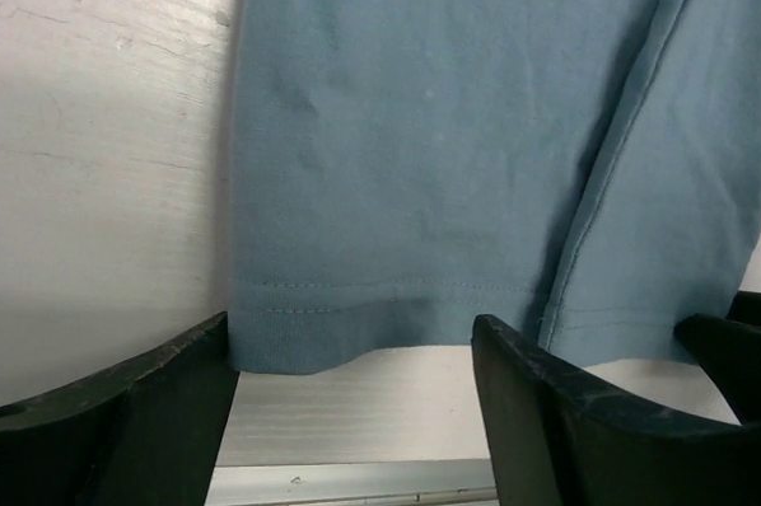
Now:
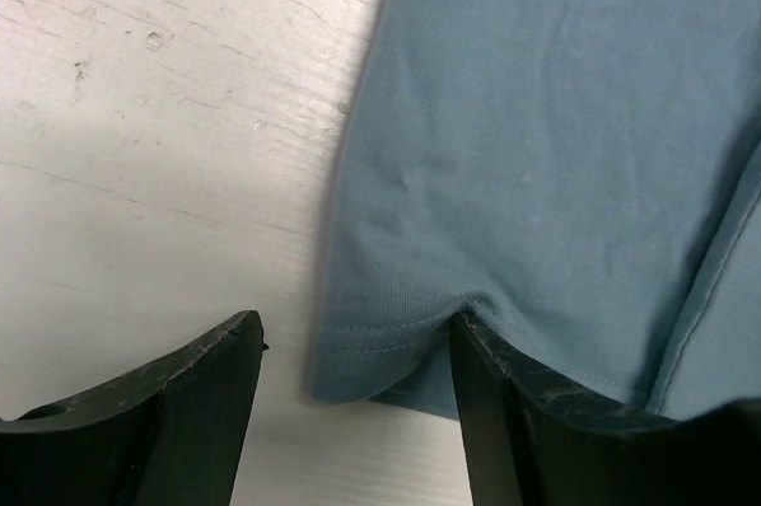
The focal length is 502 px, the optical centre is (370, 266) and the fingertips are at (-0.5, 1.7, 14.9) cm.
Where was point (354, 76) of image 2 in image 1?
out of view
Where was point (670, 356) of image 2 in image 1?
[566, 258]
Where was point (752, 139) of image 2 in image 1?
[636, 42]
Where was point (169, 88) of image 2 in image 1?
out of view
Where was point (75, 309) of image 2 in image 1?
out of view
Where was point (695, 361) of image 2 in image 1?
[587, 260]
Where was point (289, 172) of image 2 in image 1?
[168, 98]
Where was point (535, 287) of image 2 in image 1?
[443, 207]
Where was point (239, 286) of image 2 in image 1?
[128, 234]
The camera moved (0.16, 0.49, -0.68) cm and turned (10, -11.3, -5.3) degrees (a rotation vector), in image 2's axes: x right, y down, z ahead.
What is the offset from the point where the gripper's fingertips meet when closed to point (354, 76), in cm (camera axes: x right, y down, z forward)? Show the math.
In image 1: out of view, so can't triangulate
Estimated depth ≈ 14.4 cm
Right of the camera = (x − centre x) × depth / focal length = (354 − 370) × 14.4 / 502 = -0.5 cm
Down from the camera = (y − centre y) × depth / focal length = (76 − 266) × 14.4 / 502 = -5.5 cm
From the fingertips = (right, down, depth) − fingertips = (-0.5, -5.5, 14.4) − (-0.5, 1.7, 14.9) = (0.0, -7.2, -0.5) cm
Between the fingers? no
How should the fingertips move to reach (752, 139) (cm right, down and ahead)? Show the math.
In image 1: (636, 42)
Lens distortion: small, but there's too little parallax to triangulate reliably
Estimated depth ≈ 16.7 cm
Right of the camera ≈ 12.9 cm
Down from the camera ≈ -4.3 cm
From the fingertips = (right, down, depth) − fingertips = (12.9, -4.3, 16.7) − (-0.5, 1.7, 14.9) = (13.4, -6.0, 1.8) cm
Between the fingers? no
